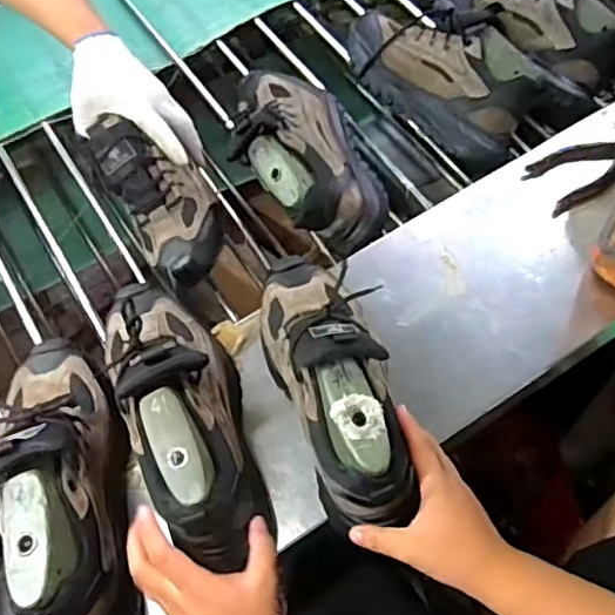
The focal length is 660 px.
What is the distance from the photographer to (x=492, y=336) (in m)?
0.72

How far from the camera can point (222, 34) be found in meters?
1.06

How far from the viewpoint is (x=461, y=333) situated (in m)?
0.73

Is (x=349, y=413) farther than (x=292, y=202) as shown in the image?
No

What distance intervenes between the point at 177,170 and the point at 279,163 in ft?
0.45

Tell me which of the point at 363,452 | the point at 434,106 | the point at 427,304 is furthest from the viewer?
the point at 434,106

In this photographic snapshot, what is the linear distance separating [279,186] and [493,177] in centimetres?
27.9

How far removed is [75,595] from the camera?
1.676 ft

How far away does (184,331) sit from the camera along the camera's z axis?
2.154ft

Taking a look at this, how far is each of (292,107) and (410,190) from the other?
18.2 centimetres

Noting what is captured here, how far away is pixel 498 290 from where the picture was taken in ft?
2.44

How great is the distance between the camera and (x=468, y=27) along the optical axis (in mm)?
899

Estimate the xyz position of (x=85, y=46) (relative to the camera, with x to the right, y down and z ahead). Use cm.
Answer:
(-27.3, -31.6, 84.7)

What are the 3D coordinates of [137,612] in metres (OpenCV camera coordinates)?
(-0.154, 0.279, 0.575)

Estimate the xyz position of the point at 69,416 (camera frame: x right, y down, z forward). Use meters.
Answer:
(-0.212, 0.100, 0.584)

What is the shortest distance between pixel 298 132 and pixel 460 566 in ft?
1.76

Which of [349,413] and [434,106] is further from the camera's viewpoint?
[434,106]

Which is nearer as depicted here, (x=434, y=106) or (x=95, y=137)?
(x=95, y=137)

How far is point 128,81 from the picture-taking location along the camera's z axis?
2.771ft

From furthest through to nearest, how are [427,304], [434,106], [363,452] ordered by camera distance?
[434,106] > [427,304] > [363,452]

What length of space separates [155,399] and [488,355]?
367 millimetres

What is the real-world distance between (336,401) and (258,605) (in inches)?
6.65

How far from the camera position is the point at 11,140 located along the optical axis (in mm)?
1006
